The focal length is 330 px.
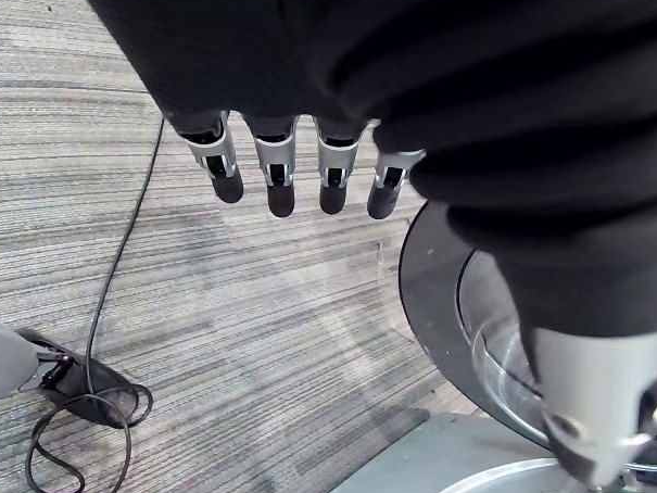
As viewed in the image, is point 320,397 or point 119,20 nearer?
point 119,20

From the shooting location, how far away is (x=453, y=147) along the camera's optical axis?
2.56 inches

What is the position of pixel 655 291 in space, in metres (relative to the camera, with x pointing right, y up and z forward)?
(0.062, -0.009, 0.059)

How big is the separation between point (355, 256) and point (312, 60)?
25.49 inches

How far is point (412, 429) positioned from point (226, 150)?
27.34 inches

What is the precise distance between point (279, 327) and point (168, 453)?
0.237m

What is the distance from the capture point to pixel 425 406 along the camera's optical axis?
692 mm

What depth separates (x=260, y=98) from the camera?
86mm

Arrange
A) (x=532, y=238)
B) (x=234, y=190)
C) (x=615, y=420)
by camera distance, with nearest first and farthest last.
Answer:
(x=532, y=238) < (x=615, y=420) < (x=234, y=190)

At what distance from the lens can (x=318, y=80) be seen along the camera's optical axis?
7.1 centimetres

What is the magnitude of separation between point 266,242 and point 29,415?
398 mm

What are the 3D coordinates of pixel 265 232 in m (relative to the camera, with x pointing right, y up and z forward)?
(-0.120, 0.026, 0.627)

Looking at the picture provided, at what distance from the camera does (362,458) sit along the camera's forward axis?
591 millimetres

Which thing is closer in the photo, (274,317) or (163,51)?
(163,51)

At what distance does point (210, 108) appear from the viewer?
3.56 inches

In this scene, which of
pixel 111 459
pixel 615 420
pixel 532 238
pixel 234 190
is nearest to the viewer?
pixel 532 238

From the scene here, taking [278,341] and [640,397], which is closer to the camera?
[640,397]

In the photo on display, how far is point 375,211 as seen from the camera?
0.187 metres

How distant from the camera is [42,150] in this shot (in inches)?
19.67

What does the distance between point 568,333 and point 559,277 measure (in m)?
0.018

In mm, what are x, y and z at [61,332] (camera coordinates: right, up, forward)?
(-361, -117, 455)

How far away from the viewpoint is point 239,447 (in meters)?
0.506

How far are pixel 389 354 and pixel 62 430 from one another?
537 mm
